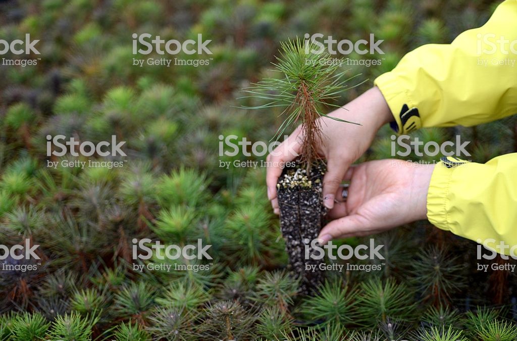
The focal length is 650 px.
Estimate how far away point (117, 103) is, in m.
1.014
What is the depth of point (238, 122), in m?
0.977
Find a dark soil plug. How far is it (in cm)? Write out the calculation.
Pixel: (302, 220)
Opposite edges: (299, 166), (304, 294)
Apparent size = sqrt((304 - 299)^2 + (294 - 166)^2) = 128 px
Physical size: about 14.0 cm
Depth = focal length * physical size / apparent size = 650 * 14.0 / 128 = 71.1 cm
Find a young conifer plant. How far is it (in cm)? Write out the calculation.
Pixel: (306, 111)
Opposite edges: (300, 41), (302, 291)
Apparent size = sqrt((302 - 300)^2 + (291 - 41)^2) = 250 px
Physical size: about 26.9 cm
Depth = focal length * physical size / apparent size = 650 * 26.9 / 250 = 69.9 cm
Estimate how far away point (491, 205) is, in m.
0.640
